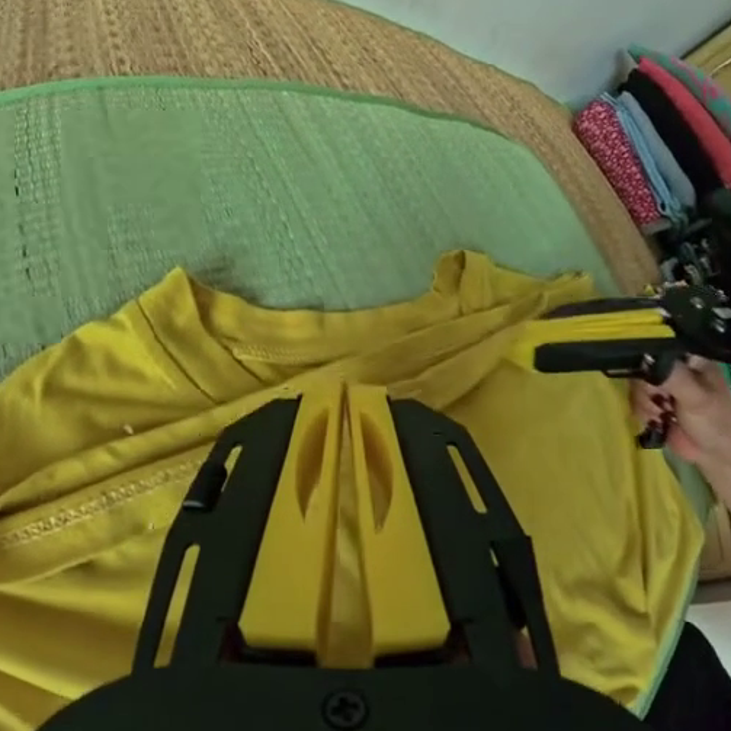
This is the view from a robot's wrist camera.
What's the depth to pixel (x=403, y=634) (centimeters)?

Estimated at 5.8 cm.

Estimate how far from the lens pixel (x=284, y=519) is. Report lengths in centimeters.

It's 7.8 cm away.

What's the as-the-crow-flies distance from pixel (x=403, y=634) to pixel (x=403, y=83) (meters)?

Just about 0.537 m.

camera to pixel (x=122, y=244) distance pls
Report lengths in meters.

The camera is 0.181 m from pixel (x=122, y=244).

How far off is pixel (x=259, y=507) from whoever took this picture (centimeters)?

The depth is 8.0 cm.

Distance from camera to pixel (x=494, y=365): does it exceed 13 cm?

Yep

